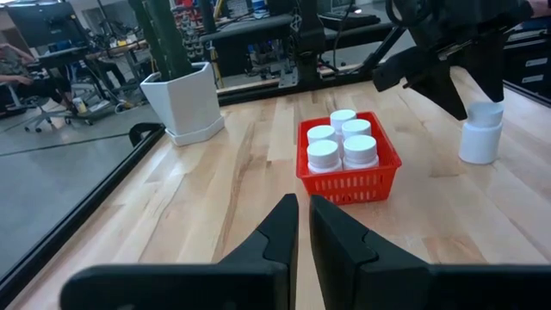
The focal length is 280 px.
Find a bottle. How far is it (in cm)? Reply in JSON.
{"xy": [324, 159], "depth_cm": 30.2}
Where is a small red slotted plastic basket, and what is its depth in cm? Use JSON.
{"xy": [353, 186], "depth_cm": 30.6}
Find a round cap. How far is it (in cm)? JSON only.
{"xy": [356, 127], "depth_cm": 32.4}
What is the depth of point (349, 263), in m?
0.060
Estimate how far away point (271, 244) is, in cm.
6.6
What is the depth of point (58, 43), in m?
3.165
